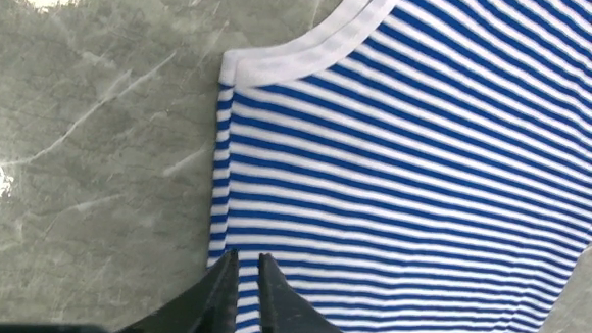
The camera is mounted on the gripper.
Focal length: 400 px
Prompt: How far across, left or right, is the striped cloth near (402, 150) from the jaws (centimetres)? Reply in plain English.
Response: It comes to 9.3 centimeters to the right.

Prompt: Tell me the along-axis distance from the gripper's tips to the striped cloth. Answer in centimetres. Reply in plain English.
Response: 11.3 centimeters along the approach axis.

